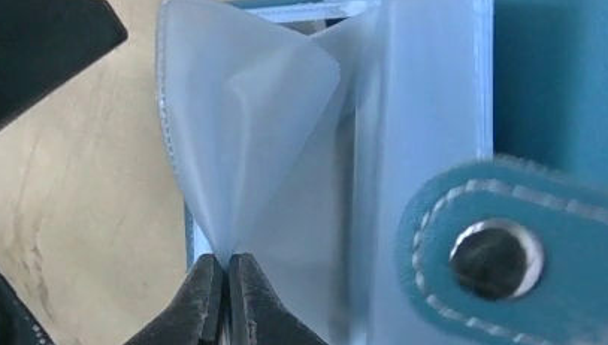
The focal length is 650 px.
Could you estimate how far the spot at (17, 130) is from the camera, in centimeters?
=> 31.8 cm
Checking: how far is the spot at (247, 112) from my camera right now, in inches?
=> 5.4 in
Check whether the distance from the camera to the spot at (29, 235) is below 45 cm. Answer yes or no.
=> yes
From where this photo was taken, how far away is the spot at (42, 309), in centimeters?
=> 31.9 cm
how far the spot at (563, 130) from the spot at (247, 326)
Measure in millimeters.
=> 54 mm
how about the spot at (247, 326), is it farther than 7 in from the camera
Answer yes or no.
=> no
